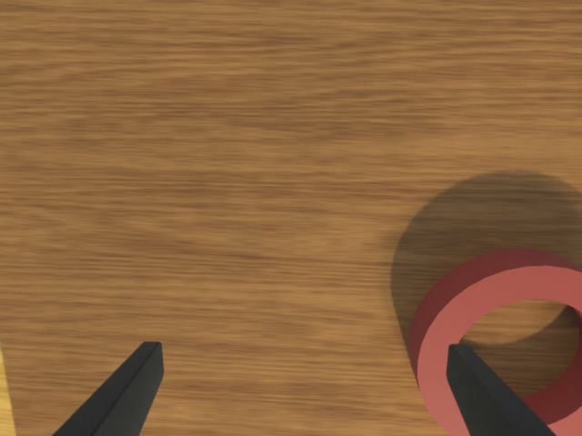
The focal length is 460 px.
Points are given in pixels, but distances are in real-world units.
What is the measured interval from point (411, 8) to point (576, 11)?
0.245 feet

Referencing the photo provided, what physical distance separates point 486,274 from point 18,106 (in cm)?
24.8

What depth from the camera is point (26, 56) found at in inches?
9.00

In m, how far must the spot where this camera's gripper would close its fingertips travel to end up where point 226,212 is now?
0.12

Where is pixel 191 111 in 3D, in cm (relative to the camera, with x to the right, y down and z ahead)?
(-5.0, -5.3, 23.2)

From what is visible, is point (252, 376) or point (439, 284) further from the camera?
point (252, 376)

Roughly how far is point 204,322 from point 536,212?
0.19 meters

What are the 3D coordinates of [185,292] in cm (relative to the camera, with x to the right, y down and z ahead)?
(-5.9, 4.2, 26.0)

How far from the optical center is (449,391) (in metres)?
0.24

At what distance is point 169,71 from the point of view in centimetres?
22.7

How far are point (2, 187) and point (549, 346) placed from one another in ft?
1.02

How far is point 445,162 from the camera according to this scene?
23.3 cm

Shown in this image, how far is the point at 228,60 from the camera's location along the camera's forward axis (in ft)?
0.74

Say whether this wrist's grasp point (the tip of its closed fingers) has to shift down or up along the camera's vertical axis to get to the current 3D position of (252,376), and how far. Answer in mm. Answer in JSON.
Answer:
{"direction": "down", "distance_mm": 50}

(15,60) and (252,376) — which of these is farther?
(252,376)

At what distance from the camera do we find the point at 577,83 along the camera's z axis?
220mm

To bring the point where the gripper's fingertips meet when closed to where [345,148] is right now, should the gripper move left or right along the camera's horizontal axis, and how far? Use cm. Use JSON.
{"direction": "right", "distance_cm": 2.3}

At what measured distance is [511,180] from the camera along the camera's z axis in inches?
9.22

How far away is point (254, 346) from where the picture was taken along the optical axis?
0.878 ft

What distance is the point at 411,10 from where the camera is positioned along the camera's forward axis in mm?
215

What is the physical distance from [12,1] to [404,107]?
0.639 feet

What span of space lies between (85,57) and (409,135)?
164 mm

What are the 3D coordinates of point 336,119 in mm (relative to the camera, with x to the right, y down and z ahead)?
(23, -49, 230)

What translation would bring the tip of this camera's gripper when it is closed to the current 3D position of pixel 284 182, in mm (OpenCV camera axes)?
(-7, -62, 97)
